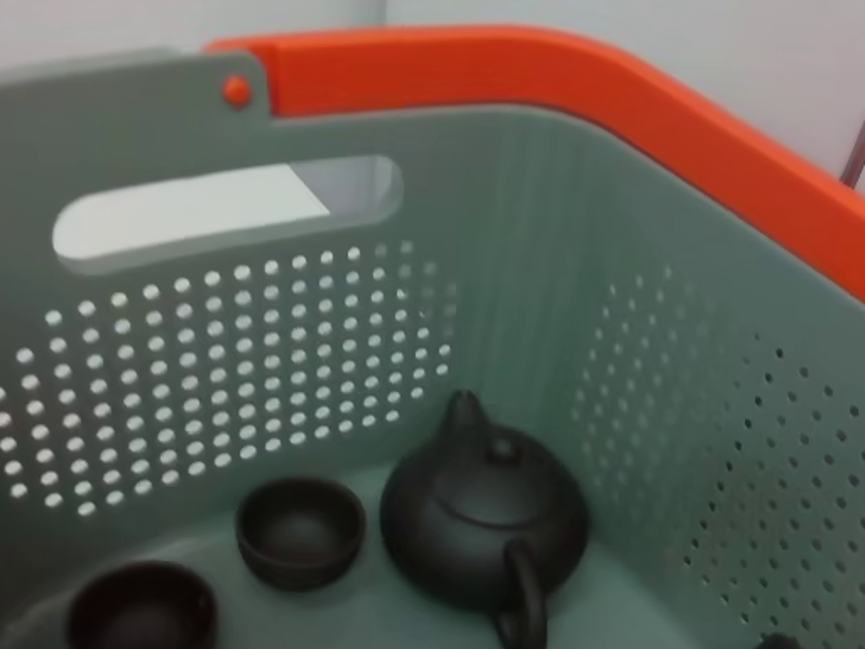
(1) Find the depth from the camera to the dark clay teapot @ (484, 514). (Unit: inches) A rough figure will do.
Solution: 15 inches
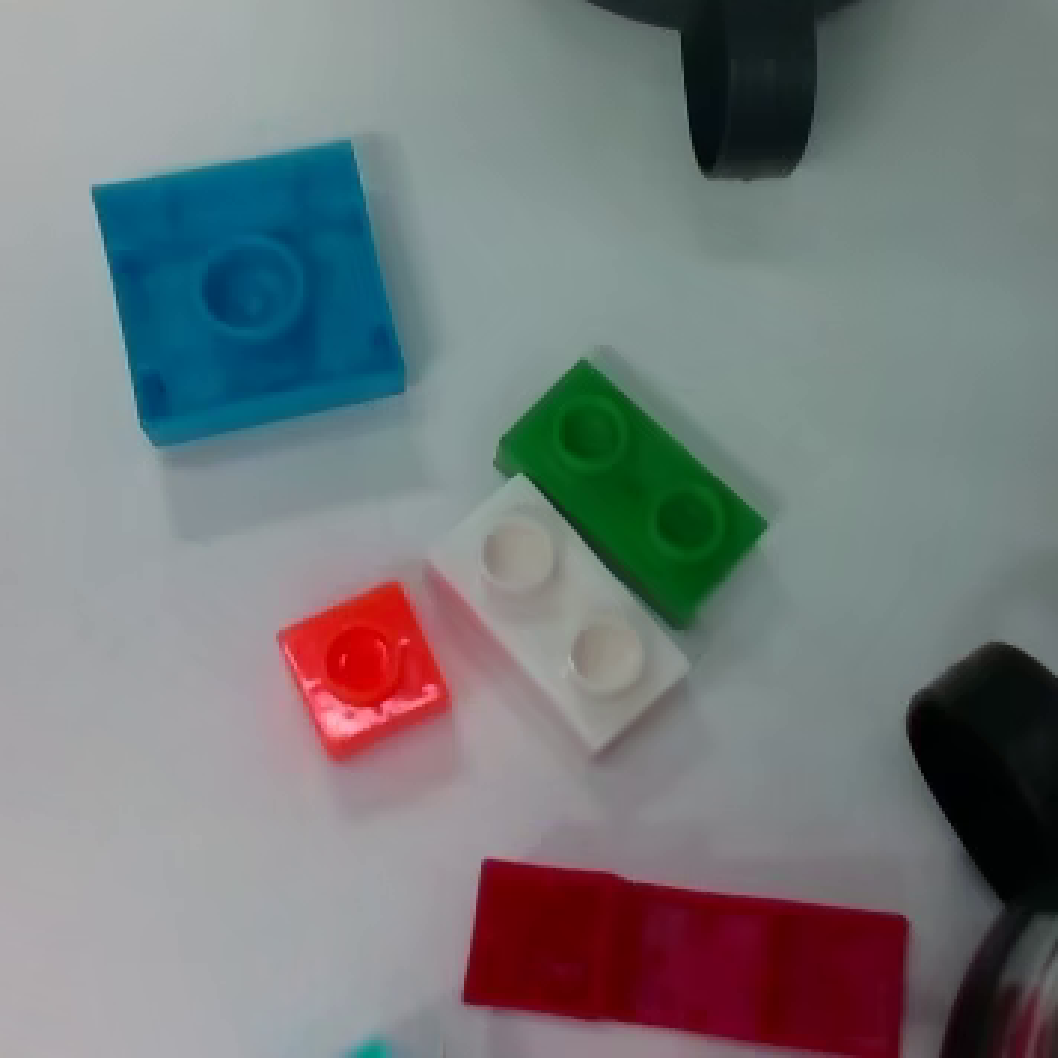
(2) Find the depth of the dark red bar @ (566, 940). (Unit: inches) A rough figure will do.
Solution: 8 inches
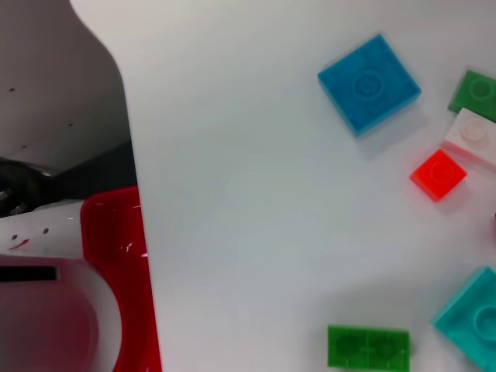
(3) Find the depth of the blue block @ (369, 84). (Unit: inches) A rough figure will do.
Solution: 8 inches
